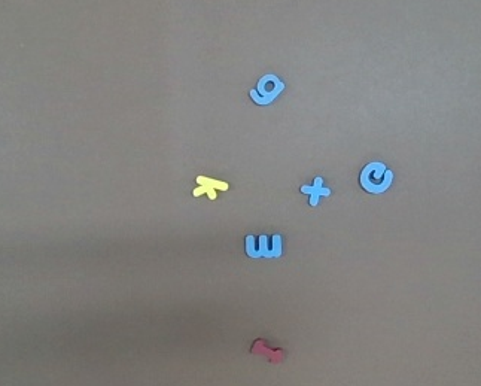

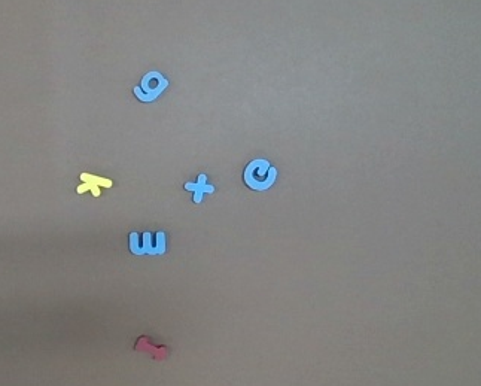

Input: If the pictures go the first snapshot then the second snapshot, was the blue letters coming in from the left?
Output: no
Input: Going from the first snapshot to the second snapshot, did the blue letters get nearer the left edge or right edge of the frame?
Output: left edge
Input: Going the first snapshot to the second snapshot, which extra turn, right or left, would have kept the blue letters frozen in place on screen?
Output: left
